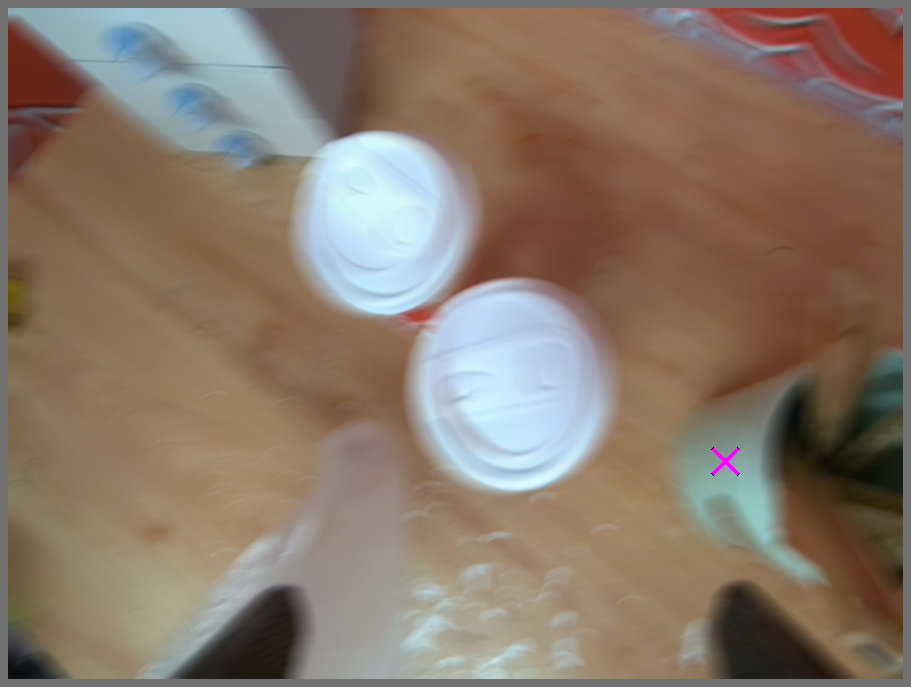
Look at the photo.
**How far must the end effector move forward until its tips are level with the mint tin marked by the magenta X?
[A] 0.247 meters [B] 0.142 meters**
[B] 0.142 meters

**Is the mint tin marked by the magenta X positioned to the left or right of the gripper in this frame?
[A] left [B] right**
[B] right

